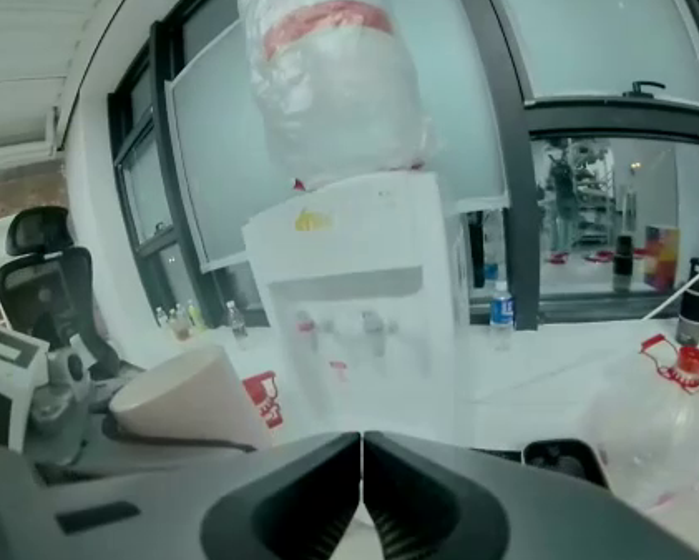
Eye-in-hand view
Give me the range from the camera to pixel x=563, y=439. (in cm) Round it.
about 43 cm

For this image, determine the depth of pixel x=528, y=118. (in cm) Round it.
about 58 cm

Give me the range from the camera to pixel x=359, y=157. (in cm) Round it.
about 35 cm

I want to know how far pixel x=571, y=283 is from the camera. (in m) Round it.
about 0.82 m

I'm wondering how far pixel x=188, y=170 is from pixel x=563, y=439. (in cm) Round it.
about 203 cm

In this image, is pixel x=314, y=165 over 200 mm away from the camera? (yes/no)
yes

